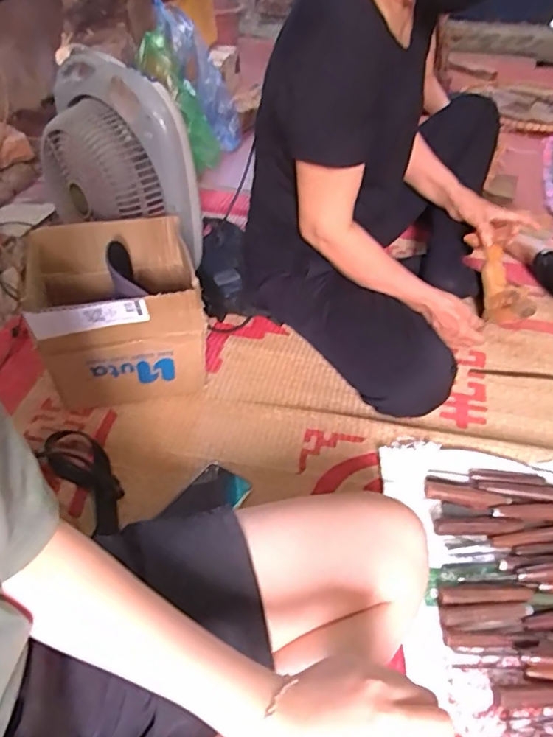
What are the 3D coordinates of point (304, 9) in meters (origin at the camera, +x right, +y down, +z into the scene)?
(0.037, -0.480, 0.722)

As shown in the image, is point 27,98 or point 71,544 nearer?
point 71,544

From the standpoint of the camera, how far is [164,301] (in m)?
0.727

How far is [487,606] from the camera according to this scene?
0.646 meters

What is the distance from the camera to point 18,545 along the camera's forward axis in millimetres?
359

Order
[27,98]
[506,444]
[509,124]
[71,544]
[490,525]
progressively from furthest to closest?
1. [509,124]
2. [27,98]
3. [506,444]
4. [490,525]
5. [71,544]

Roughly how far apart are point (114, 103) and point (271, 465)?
619 mm

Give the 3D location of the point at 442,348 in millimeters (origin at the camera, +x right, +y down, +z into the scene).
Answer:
(255, -31, 826)

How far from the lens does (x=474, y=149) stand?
1269mm

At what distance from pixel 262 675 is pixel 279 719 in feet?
0.099

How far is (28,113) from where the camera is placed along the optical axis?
1.389 meters

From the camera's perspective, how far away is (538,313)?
1071 millimetres

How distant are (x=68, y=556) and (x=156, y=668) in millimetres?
99

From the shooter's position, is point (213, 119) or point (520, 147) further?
point (520, 147)

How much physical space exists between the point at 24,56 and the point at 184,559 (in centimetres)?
134.6

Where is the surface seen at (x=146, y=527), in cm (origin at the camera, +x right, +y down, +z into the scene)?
(-12.3, 15.0, 50.9)

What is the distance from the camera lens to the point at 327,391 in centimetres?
91.5

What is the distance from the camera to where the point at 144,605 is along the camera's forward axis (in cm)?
38.7

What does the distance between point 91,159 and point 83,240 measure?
152 mm

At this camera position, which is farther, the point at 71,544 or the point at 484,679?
the point at 484,679

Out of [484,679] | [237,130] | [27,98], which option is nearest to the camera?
[484,679]

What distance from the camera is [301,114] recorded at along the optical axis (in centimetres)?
76.1

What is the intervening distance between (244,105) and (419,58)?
3.432 feet
